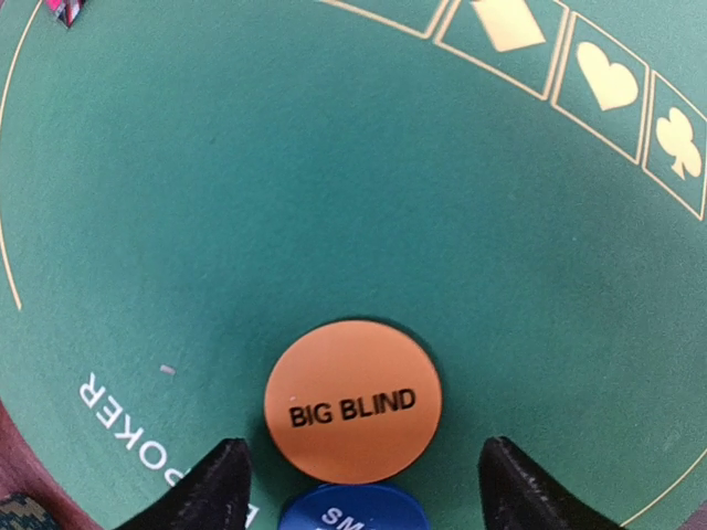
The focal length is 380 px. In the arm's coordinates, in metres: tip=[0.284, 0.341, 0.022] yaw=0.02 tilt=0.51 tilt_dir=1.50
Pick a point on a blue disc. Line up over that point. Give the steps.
Blue disc: pixel (351, 510)
Where the gripper would land: (364, 456)
Error right in the image ≈ -0.003 m
Error up in the image ≈ -0.019 m
Image right, in the arm's axes = (cos(yaw), sin(yaw)) = (cos(0.02), sin(0.02)) = (1.000, 0.020)
Image up, in the arm's axes = (-sin(yaw), cos(yaw)) = (-0.020, 1.000)
Move = error right · image right + error up · image up = -0.003 · (1.000, 0.020) + (-0.019) · (-0.020, 1.000) = (-0.003, -0.019) m
New position = tip + move = (0.284, 0.341) + (-0.003, -0.019) = (0.281, 0.322) m
Length of the move = √((-0.003)² + (-0.019)²) = 0.019 m
Lined up before the move (within 0.02 m)? 0.019 < 0.02, so yes
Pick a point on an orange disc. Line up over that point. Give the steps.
Orange disc: pixel (352, 401)
Where the gripper would land: (364, 456)
Error right in the image ≈ -0.003 m
Error up in the image ≈ 0.017 m
Image right, in the arm's axes = (cos(yaw), sin(yaw)) = (cos(0.02), sin(0.02)) = (1.000, 0.020)
Image up, in the arm's axes = (-sin(yaw), cos(yaw)) = (-0.020, 1.000)
Move = error right · image right + error up · image up = -0.003 · (1.000, 0.020) + 0.017 · (-0.020, 1.000) = (-0.003, 0.017) m
New position = tip + move = (0.284, 0.341) + (-0.003, 0.017) = (0.281, 0.358) m
Length of the move = √((-0.003)² + 0.017²) = 0.017 m
Lined up before the move (within 0.02 m)? 0.017 < 0.02, so yes
